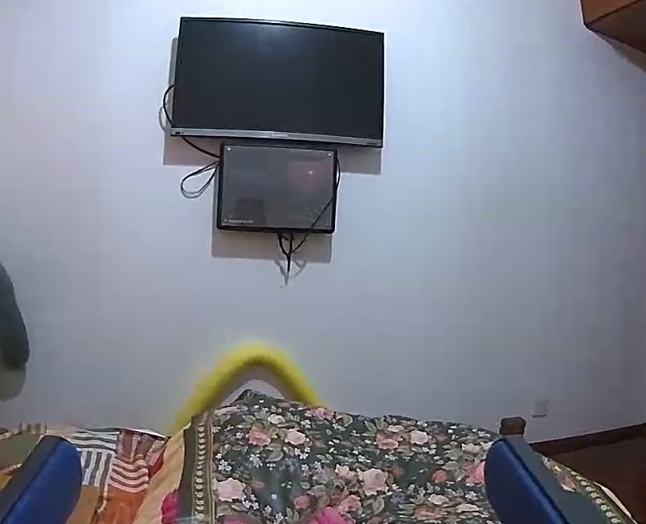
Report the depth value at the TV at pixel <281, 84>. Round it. 1.6 meters.
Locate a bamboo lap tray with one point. Bamboo lap tray not visible.
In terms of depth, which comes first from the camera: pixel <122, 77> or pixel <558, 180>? Pixel <122, 77>.
